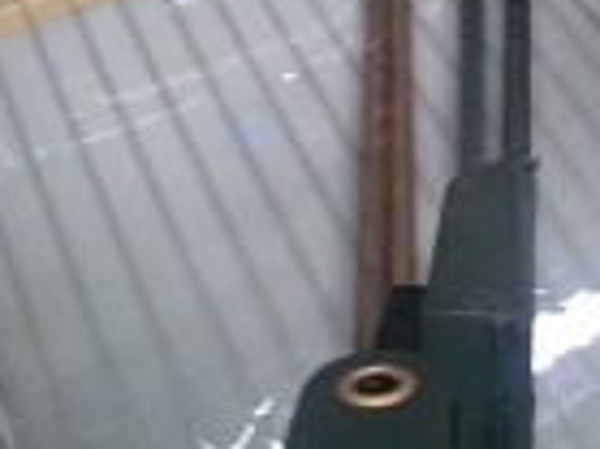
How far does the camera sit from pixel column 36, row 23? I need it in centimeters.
23.5 cm

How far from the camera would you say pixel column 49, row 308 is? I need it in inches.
7.9 in

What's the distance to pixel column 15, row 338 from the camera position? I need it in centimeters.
19.7 cm

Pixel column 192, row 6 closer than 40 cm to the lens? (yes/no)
yes

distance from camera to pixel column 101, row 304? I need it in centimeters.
19.9 cm

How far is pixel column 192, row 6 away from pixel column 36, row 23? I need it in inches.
1.4 in

